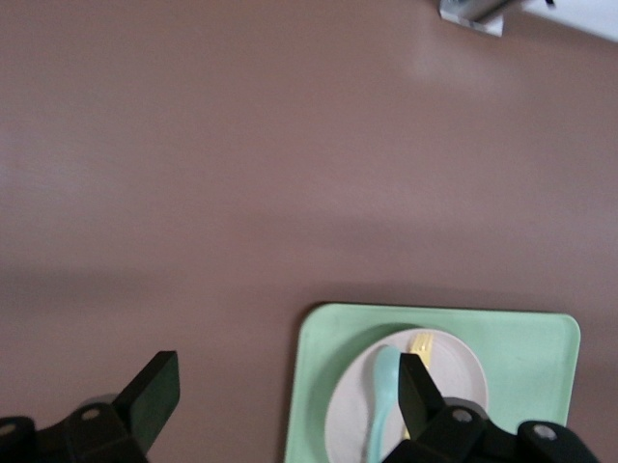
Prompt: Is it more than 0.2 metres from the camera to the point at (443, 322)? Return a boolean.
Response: true

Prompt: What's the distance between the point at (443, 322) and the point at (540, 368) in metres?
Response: Around 0.165 metres, point to point.

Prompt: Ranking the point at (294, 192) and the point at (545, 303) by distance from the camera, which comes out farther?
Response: Looks like the point at (545, 303).

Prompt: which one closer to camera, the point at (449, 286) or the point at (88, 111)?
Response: It's the point at (88, 111).

